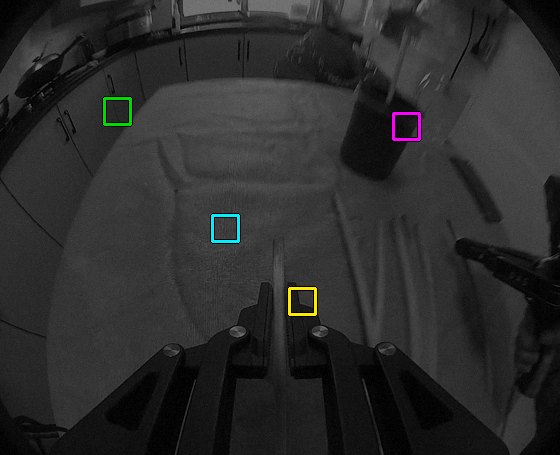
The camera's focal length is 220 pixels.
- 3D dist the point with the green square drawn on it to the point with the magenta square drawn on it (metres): 1.357
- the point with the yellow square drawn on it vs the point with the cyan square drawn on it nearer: point with the yellow square drawn on it
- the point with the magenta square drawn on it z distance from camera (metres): 0.175
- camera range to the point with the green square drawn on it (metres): 0.811
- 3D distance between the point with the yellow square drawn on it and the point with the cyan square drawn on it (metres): 0.090
